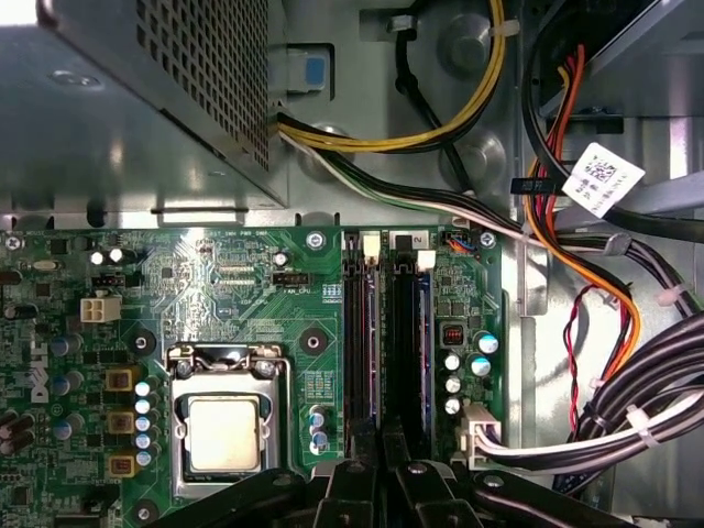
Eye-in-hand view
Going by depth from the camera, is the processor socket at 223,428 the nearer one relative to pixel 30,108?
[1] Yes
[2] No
[2] No

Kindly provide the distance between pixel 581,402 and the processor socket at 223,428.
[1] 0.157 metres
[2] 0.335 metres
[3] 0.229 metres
[1] 0.157 metres

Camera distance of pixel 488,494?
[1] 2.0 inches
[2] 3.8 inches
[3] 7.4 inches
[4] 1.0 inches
[2] 3.8 inches

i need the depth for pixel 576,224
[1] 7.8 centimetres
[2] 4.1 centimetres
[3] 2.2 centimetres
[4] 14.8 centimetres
[4] 14.8 centimetres

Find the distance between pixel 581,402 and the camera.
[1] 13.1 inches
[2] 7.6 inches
[2] 7.6 inches

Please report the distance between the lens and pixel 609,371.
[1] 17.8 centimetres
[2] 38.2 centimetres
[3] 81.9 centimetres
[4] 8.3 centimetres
[1] 17.8 centimetres

